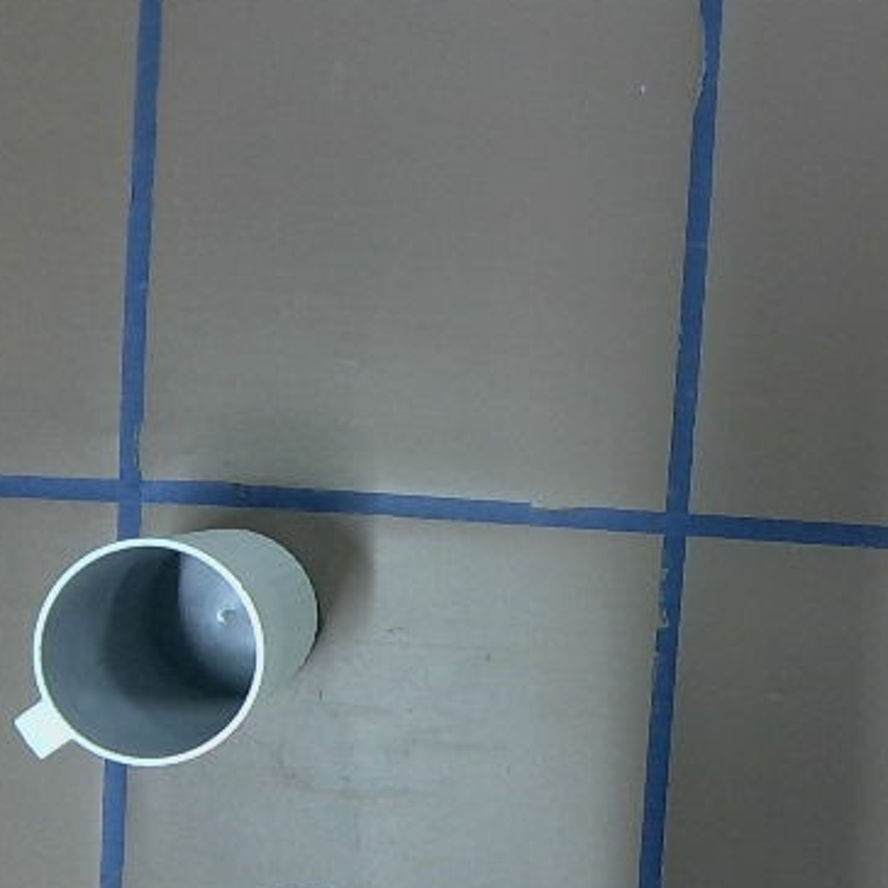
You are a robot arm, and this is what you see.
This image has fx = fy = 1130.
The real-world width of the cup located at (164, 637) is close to 10 centimetres.
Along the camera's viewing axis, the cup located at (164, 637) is 50 centimetres out.
